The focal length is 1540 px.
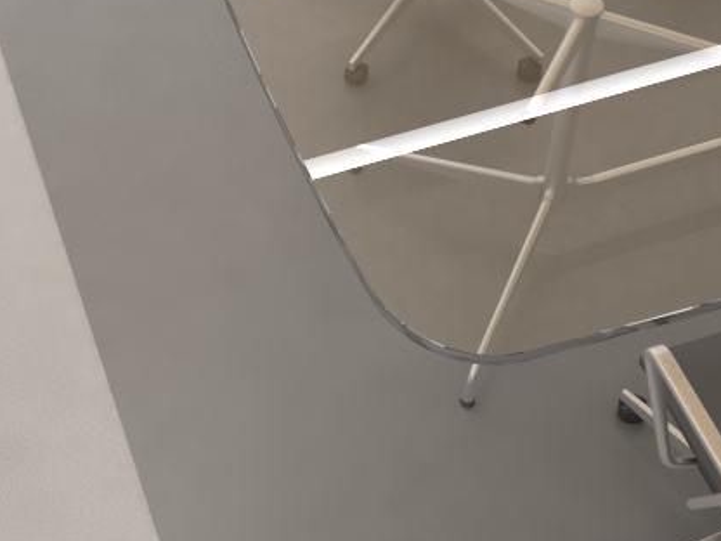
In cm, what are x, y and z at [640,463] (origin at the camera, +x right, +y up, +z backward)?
(55, -38, -306)

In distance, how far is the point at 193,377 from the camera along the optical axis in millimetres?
3156

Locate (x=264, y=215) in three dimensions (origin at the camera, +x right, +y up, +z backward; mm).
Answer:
(-214, 122, -3409)

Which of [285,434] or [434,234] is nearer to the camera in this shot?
[434,234]

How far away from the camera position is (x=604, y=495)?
3.01 m

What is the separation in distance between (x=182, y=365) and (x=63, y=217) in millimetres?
485

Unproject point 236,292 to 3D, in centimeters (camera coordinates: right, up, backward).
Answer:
(-27, -5, -328)

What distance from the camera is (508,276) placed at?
243 centimetres

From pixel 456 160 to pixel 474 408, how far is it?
28.6 inches

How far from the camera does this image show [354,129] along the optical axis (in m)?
2.61

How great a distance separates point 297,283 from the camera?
3.30 meters

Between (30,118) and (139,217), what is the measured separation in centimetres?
41

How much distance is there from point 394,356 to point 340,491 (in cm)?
33

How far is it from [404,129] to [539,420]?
79 centimetres

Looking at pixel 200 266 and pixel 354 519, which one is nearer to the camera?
pixel 354 519

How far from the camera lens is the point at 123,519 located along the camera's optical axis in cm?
297

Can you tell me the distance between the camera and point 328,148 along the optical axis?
8.46 feet

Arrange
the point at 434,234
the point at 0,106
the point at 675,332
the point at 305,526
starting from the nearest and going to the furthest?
the point at 434,234 < the point at 305,526 < the point at 675,332 < the point at 0,106

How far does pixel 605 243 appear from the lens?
247 cm

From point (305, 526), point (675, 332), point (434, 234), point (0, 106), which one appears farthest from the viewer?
point (0, 106)

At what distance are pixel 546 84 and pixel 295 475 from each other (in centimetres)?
92

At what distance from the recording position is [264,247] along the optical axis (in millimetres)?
3356

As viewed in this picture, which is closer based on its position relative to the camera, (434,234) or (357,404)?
(434,234)
